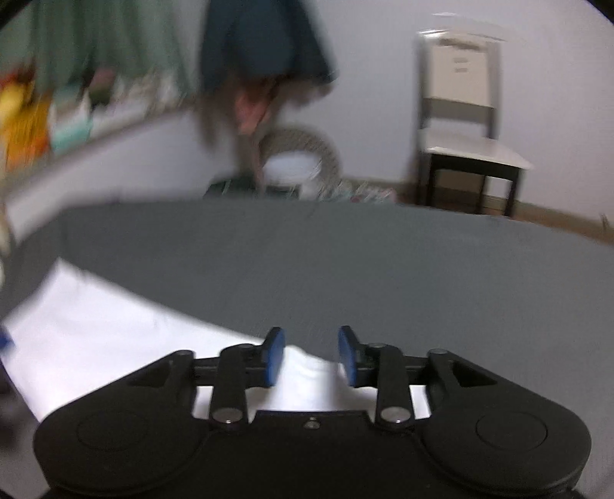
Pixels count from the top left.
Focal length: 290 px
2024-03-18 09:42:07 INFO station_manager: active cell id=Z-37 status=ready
quick check: the spot at column 554, row 274 or the spot at column 357, row 134 closer to cam?
Answer: It's the spot at column 554, row 274.
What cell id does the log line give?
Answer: The log line gives the cell id as Z-37.
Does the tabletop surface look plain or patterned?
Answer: Plain
What's the distance from my viewpoint to the spot at column 239, row 334? (in m)
Answer: Around 0.227 metres.
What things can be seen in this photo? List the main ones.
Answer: Black gripper, white cloth, dark grey table, chair, hanging dark clothing
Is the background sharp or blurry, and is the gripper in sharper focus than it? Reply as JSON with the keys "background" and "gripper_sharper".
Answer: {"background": "blurry", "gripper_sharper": true}
Depth estimate for the white garment at column 115, row 346, please. (in m)
Answer: About 0.208 metres.
